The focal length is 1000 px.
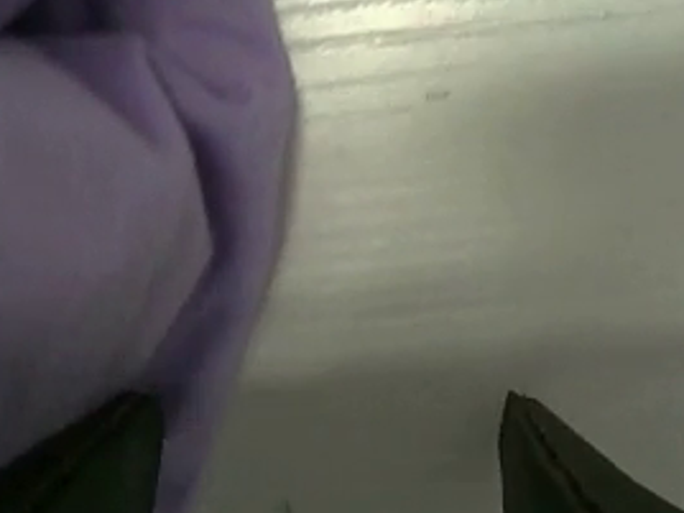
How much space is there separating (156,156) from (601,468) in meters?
0.07

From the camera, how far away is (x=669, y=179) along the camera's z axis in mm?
138

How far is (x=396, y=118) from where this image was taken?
0.466 ft

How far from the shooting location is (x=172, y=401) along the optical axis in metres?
0.15

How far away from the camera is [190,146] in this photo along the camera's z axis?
0.14m

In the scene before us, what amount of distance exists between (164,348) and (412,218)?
0.04m

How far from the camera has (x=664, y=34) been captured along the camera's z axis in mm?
135

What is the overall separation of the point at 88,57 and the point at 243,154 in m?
0.02

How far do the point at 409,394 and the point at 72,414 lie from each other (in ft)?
0.16

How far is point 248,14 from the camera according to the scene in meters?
0.14

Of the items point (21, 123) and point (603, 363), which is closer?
point (21, 123)

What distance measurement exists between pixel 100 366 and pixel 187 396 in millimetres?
23

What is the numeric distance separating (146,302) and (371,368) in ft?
0.12

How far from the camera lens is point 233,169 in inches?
5.59

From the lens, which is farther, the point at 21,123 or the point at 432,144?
the point at 432,144

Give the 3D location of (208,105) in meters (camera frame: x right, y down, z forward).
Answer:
(-0.018, -0.020, 0.139)

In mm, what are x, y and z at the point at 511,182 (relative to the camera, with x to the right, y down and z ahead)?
(24, -10, 141)

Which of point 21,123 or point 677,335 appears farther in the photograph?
point 677,335

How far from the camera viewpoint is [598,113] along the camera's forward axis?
0.14 m

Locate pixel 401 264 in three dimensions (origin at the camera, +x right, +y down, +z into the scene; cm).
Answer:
(0.9, 0.1, 14.6)

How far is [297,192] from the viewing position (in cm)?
14.6
